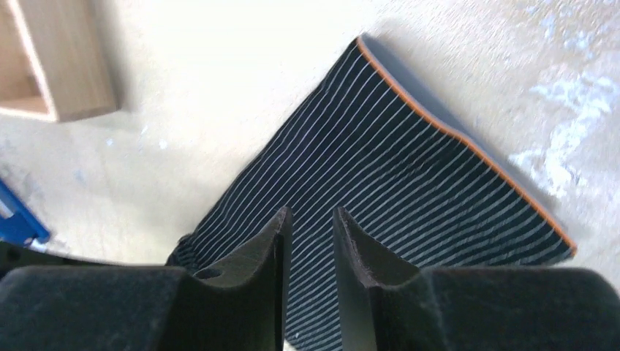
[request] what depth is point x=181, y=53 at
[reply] Roughly 22 centimetres
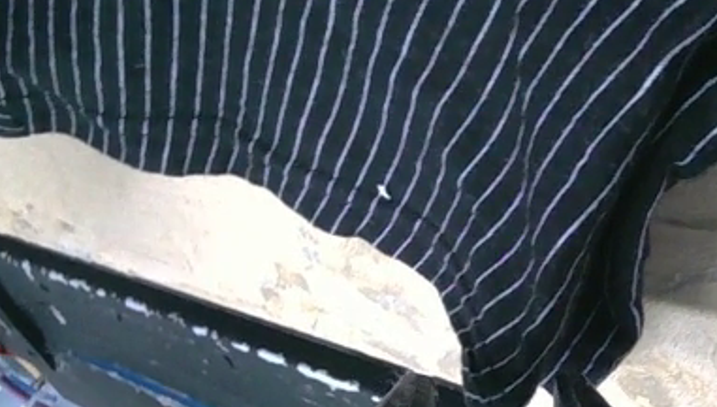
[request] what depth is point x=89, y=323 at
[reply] Roughly 37 centimetres
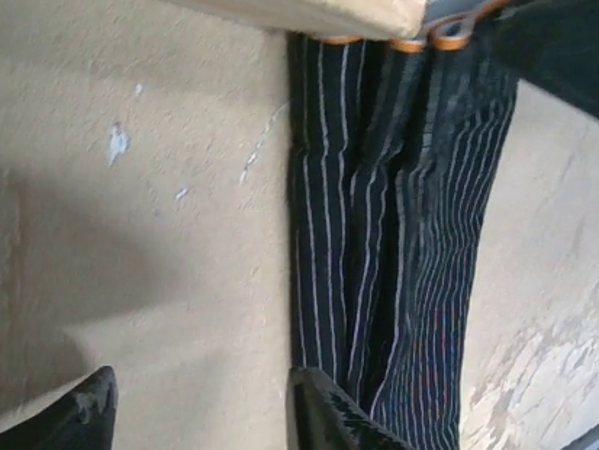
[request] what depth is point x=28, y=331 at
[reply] Roughly 13 centimetres
